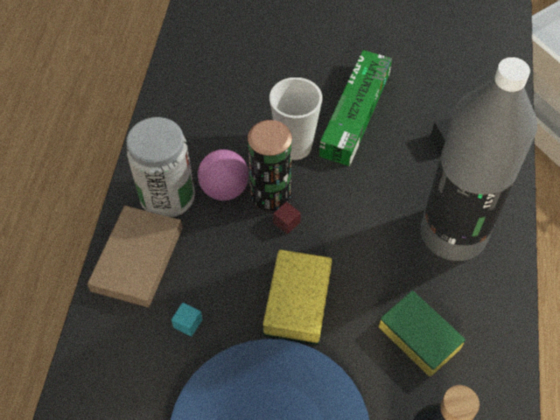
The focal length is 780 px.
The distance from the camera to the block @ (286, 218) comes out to 1.01 m.
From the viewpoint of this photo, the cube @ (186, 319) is 0.93 m away.
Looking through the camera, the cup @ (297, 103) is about 1.06 m away.
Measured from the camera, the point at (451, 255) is 1.00 m away.
